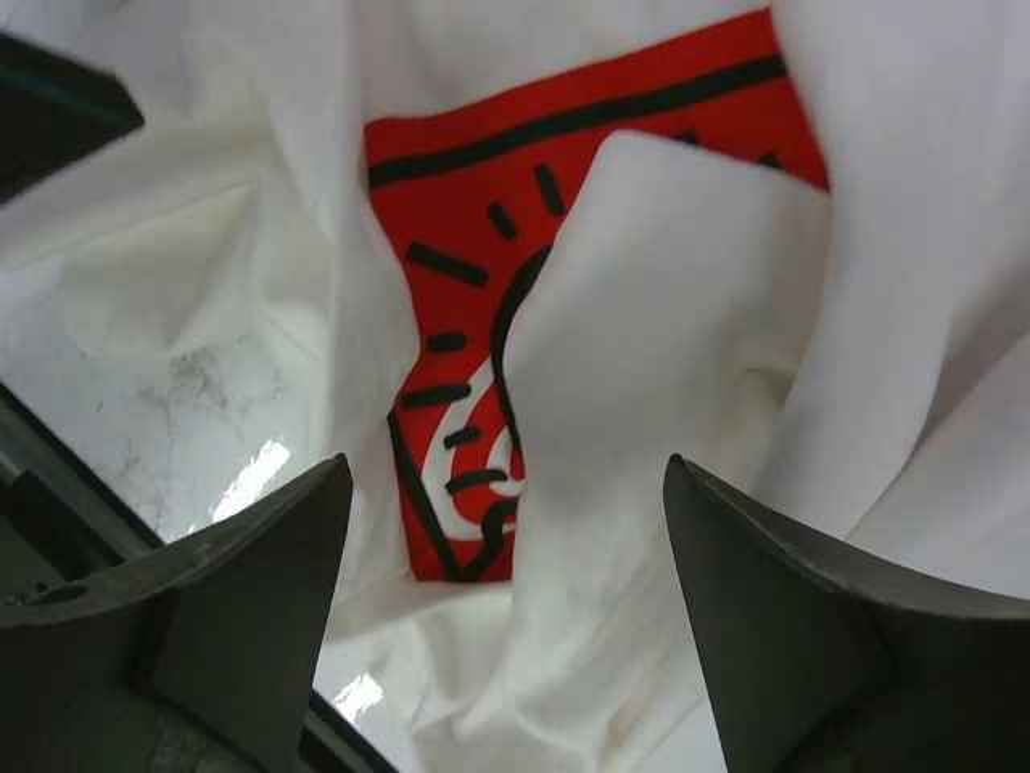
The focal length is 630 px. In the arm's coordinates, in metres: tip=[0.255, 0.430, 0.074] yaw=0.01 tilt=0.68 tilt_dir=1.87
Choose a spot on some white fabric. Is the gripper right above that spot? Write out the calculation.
White fabric: pixel (681, 310)
Spot straight below the gripper: (532, 433)
Gap right in the image: about 0.039 m
Gap up in the image: about 0.037 m
Image right, in the arm's axes = (cos(yaw), sin(yaw)) = (cos(0.01), sin(0.01)) = (1.000, 0.010)
Image up, in the arm's axes = (-sin(yaw), cos(yaw)) = (-0.010, 1.000)
Move = gap right * image right + gap up * image up = 0.039 * (1.000, 0.010) + 0.037 * (-0.010, 1.000) = (0.039, 0.037) m
Goal = tip + move = (0.255, 0.430) + (0.039, 0.037) = (0.294, 0.467) m
Length of the move = sqrt(0.039^2 + 0.037^2) = 0.054 m
Lined up (within 0.02 m)? 0.054 >= 0.02, so no
